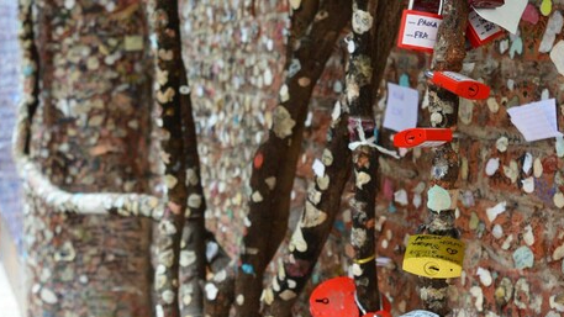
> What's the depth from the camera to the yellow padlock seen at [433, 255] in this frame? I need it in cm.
92.9 centimeters
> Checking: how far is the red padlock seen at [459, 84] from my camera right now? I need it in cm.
89.7 centimeters
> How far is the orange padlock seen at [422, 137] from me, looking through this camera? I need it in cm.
91.2 centimeters
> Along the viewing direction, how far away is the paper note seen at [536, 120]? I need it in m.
0.934 meters
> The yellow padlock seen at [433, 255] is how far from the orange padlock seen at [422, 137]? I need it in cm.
8.5 centimeters
